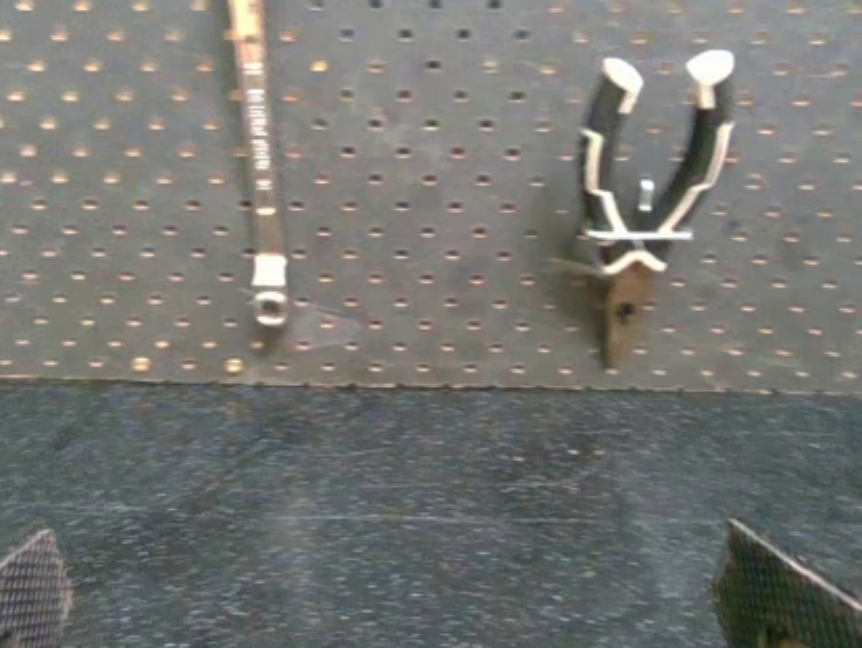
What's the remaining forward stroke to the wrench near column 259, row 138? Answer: About 235 mm.
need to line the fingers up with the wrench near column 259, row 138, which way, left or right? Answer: Left.
